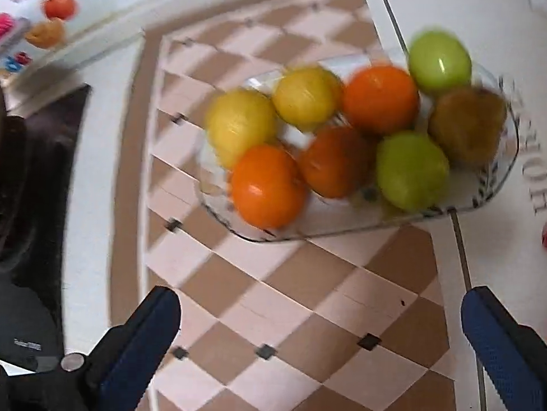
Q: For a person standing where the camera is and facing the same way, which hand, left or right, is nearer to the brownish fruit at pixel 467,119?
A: right
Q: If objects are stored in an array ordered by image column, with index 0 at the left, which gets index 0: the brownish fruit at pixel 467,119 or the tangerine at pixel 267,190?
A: the tangerine
